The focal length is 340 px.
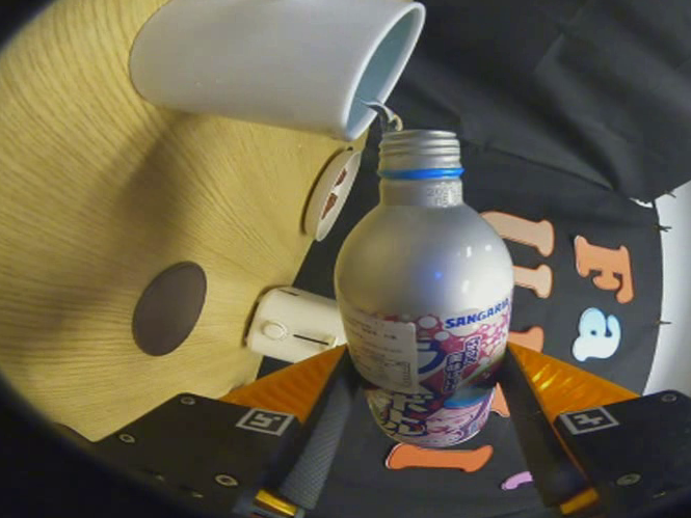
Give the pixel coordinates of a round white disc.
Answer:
(329, 193)

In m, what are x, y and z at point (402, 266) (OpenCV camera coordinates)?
(0.017, 0.003, 0.100)

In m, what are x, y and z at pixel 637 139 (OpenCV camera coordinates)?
(0.839, -0.393, 0.662)

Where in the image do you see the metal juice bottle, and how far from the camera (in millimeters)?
(426, 277), 97 millimeters

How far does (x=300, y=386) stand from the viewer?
11.5cm

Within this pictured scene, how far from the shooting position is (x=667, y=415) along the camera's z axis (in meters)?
0.05

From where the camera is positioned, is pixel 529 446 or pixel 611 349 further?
pixel 611 349

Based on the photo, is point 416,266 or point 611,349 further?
point 611,349

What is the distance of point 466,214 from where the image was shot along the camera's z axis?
104mm

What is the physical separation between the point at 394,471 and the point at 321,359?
2.801ft

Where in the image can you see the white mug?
(274, 58)

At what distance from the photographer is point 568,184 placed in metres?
0.89

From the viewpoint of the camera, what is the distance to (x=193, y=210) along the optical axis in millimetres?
224

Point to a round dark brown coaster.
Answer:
[169, 308]

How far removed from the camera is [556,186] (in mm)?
892

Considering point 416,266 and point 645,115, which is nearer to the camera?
point 416,266

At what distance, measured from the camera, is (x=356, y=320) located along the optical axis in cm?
11.3

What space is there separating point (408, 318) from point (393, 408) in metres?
0.06

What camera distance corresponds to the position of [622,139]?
0.69 m

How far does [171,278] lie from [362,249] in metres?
0.18

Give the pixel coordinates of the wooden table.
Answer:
[57,193]

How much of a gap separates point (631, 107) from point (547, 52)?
311 millimetres
